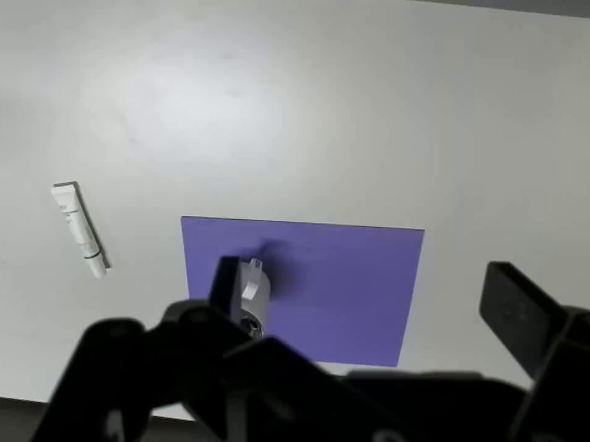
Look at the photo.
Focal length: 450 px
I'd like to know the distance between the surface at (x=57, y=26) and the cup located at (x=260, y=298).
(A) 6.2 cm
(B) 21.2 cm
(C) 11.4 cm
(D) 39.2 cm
D
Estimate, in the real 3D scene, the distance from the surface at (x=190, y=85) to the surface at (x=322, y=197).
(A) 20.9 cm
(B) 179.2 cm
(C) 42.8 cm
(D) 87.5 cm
A
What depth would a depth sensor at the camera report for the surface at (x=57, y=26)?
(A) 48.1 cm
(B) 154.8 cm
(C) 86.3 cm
A
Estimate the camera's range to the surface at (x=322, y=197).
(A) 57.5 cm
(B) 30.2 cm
A
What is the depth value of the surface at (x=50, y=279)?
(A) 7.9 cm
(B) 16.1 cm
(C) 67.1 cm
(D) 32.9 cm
C
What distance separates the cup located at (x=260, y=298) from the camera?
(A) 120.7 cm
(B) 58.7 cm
B
